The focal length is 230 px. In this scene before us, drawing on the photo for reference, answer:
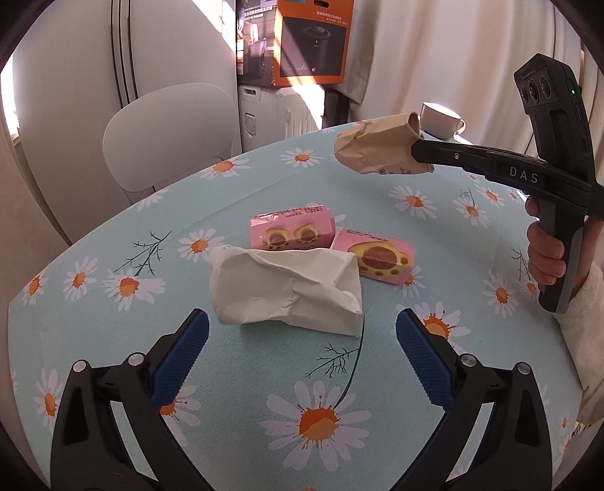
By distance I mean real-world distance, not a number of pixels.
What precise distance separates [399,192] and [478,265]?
128mm

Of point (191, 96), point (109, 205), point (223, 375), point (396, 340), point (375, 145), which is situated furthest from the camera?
point (109, 205)

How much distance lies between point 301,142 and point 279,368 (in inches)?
12.20

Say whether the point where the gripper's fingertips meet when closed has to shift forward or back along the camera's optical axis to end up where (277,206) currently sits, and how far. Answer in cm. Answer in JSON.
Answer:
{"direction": "forward", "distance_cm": 9.6}

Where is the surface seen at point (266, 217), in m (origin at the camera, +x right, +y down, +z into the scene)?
(-0.027, -0.022, 0.177)

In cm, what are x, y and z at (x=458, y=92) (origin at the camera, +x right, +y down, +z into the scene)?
(63.0, -61.5, 61.4)

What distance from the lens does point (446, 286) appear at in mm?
173

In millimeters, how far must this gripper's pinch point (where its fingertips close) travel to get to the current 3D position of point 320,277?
20

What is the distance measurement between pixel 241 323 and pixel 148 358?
6.2 cm

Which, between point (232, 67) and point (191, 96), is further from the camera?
point (232, 67)

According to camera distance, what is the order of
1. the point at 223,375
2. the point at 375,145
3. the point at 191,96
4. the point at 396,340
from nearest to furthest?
1. the point at 223,375
2. the point at 396,340
3. the point at 375,145
4. the point at 191,96

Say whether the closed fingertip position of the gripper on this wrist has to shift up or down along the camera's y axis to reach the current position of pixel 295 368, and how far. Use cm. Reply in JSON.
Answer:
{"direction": "down", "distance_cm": 4.0}

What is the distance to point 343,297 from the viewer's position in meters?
0.128

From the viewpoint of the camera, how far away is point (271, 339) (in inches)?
5.55

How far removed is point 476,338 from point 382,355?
0.090 meters

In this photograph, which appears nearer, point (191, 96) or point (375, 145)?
point (375, 145)

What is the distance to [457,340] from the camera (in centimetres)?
14.0

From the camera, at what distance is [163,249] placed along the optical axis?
0.183 metres

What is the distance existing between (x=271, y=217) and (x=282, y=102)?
82.2 cm

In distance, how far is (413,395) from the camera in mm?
116

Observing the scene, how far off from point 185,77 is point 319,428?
1.077 metres

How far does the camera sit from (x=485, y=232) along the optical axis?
0.225 metres

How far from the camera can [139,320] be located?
13.7 cm

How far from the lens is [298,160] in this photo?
0.955ft

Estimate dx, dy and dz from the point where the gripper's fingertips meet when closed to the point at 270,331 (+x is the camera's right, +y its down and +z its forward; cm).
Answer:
(-2.0, 2.1, 1.4)

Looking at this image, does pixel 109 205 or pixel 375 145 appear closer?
pixel 375 145

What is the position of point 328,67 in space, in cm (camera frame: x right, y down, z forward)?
(12.3, -80.8, 82.3)
